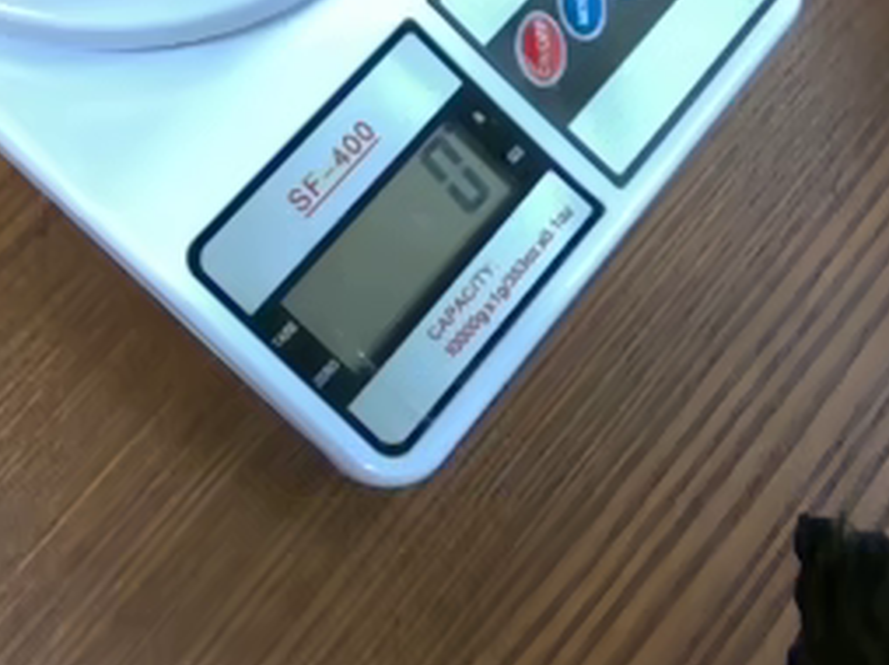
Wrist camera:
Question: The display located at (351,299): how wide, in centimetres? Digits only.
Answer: 2.0

